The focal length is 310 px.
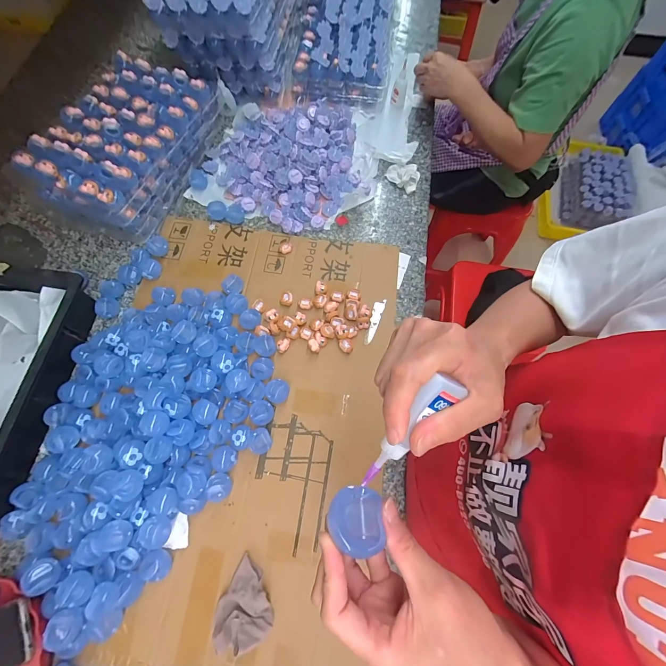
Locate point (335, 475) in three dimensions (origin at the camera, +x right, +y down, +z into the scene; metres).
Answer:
(0.004, 0.245, 0.534)

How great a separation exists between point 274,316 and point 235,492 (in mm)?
322

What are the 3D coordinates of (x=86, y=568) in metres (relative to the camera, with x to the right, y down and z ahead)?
(-0.359, 0.343, 0.452)

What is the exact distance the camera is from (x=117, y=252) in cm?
69.0

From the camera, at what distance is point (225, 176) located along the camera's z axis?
75.5cm

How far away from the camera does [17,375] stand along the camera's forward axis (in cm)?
56.0

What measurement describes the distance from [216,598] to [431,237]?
1.160 metres

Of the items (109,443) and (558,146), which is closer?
(109,443)

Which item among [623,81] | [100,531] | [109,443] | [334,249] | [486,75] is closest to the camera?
[100,531]

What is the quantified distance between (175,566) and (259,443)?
218mm

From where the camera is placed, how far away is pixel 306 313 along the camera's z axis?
63.2 cm

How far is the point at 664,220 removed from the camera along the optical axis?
9.45 inches

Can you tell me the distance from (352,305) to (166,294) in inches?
14.59

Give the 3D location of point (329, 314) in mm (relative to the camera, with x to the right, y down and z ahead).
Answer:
(-7, -37, 621)

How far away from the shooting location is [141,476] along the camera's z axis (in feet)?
1.570

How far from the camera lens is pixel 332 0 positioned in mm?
836

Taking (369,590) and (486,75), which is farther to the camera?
(486,75)

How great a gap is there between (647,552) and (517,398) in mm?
131

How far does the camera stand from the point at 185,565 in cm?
48.8

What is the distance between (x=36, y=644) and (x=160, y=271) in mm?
602

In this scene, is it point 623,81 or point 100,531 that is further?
point 623,81

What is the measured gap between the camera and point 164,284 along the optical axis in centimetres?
67.6

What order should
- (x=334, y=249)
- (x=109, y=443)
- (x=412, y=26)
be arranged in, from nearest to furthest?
(x=109, y=443) → (x=334, y=249) → (x=412, y=26)
